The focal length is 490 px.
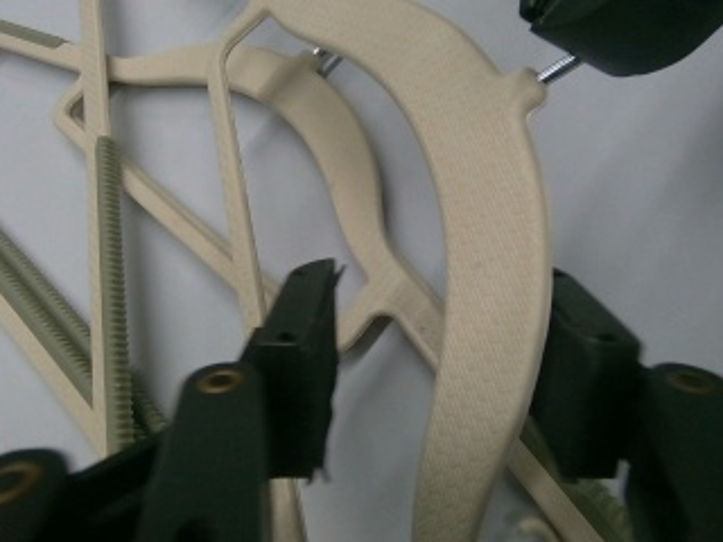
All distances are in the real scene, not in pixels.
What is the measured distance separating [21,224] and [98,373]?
0.246ft

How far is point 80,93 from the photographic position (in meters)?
0.199

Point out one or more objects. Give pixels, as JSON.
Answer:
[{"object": "top hanger", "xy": [486, 281]}]

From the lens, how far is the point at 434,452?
7.6cm

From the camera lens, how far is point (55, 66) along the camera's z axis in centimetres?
21.2

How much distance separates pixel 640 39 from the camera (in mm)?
75

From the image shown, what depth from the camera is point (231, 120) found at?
17.4 centimetres

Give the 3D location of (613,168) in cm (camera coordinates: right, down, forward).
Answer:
(7.2, -2.9, 13.8)

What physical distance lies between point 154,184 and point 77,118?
0.180 ft

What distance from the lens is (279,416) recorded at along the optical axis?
0.220 feet

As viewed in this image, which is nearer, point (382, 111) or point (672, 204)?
point (672, 204)

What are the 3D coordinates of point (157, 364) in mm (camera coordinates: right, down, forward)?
(-62, 28, 149)

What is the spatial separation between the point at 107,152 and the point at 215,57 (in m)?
0.054

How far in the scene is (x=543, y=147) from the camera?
14.5cm

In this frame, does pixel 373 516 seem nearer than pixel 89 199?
Yes

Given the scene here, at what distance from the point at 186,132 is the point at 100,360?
0.085 m

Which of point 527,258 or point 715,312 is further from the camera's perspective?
point 715,312

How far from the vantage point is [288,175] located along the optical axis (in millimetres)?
163
